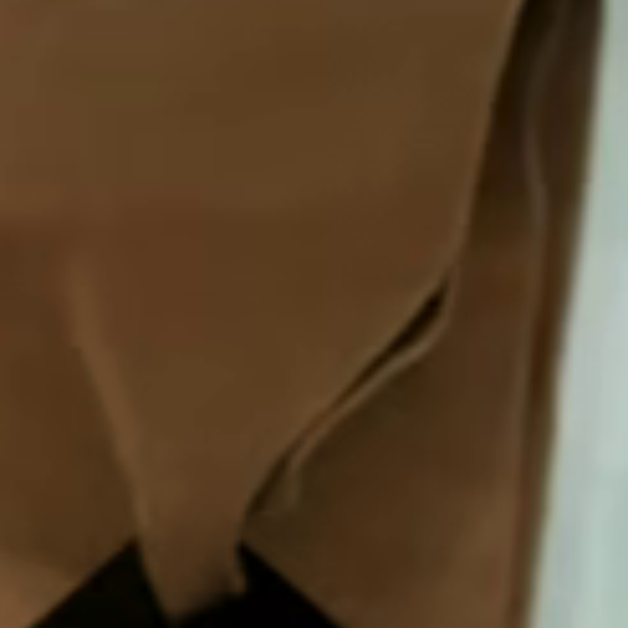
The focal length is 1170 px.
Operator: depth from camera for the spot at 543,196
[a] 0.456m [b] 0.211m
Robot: [b]
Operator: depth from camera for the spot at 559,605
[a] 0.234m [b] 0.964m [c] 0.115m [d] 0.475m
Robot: [a]
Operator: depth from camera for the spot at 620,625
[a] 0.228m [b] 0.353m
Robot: [a]
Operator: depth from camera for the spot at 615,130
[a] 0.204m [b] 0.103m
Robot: [a]
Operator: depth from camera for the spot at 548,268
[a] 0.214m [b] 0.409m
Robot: [a]
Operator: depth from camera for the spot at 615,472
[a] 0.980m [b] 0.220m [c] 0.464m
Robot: [b]
